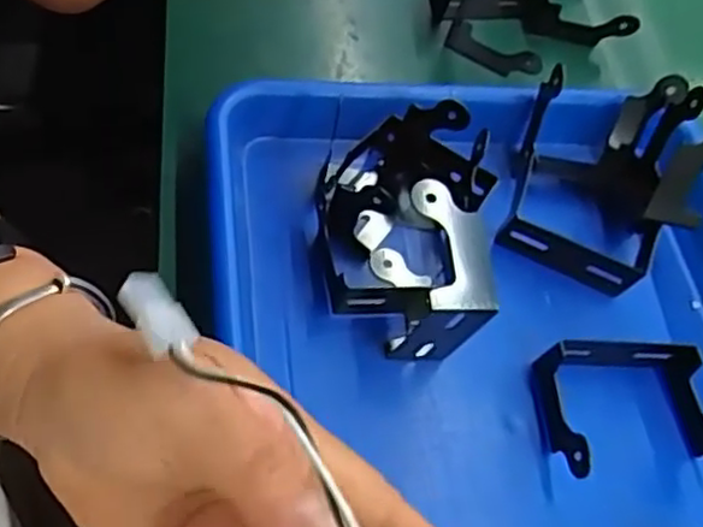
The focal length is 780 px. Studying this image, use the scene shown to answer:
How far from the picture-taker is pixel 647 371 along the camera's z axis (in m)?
0.378

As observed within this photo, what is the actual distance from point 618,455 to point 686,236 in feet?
0.345

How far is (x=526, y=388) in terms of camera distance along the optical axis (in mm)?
359

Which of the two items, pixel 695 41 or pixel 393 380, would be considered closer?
pixel 393 380

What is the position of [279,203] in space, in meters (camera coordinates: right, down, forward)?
(-0.037, -0.030, 0.380)

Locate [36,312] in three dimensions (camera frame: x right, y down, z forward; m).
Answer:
(-0.103, 0.016, 0.239)

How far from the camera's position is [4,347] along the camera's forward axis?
0.234m

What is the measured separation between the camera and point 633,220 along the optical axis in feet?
1.354

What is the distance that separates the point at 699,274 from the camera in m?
0.398

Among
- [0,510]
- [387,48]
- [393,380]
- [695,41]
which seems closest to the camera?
[393,380]

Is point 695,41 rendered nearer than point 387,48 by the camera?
No

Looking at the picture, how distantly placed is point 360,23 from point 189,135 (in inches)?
5.02

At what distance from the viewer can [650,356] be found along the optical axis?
367 millimetres

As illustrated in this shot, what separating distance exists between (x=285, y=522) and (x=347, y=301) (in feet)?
0.487

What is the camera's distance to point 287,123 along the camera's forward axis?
0.387 m

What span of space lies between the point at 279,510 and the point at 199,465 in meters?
0.023

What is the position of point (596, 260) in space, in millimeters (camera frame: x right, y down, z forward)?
(103, -3, 376)

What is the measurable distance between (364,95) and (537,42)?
141mm

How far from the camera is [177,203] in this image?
1.264 ft

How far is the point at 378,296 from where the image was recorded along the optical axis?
0.341m

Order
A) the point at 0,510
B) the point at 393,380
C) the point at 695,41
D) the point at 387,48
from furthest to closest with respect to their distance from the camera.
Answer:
the point at 695,41 → the point at 387,48 → the point at 0,510 → the point at 393,380

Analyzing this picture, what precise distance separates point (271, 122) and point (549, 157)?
0.145m
